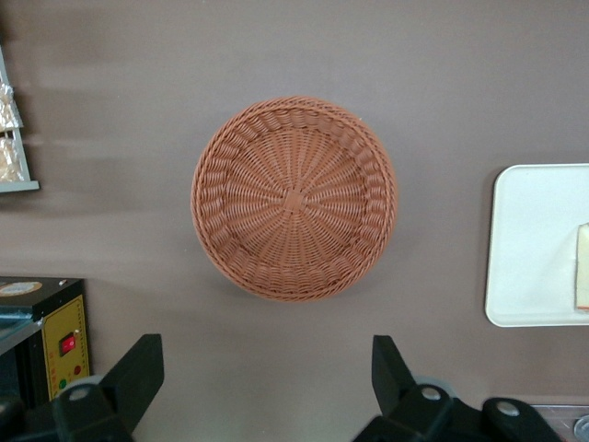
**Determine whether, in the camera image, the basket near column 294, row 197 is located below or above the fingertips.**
In the camera image, the basket near column 294, row 197 is above the fingertips.

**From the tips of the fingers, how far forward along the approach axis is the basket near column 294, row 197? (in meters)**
That'd be 0.392 meters.

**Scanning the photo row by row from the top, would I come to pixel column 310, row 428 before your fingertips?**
No.

